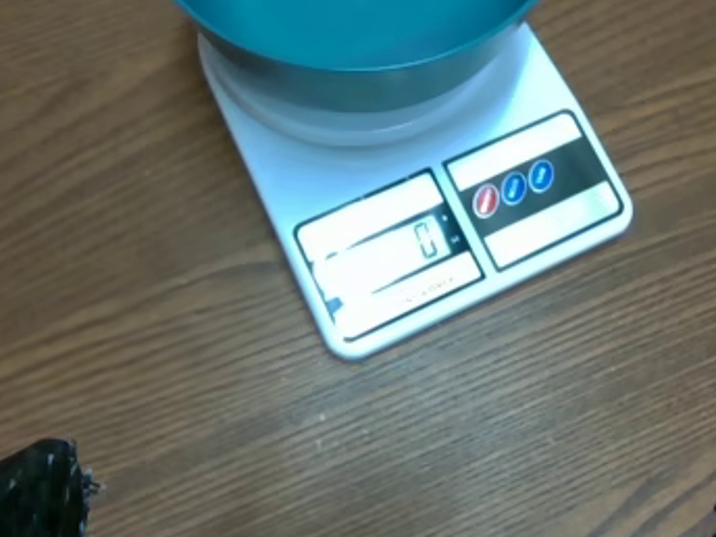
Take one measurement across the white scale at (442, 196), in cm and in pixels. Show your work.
True size ≈ 15.0 cm
Edge pixels: (264, 207), (556, 70)
Size in pixels = √((556 − 264)² + (207 − 70)²) = 323 px
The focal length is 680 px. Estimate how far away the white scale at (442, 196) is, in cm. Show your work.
Depth = focal length × true size / size in pixels = 680 × 15.0 / 323 = 31.6 cm
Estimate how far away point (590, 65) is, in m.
0.35
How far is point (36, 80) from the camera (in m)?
0.34
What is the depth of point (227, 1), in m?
0.30
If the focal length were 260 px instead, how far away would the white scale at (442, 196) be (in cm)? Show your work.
Depth = focal length × true size / size in pixels = 260 × 15.0 / 323 = 12.1 cm
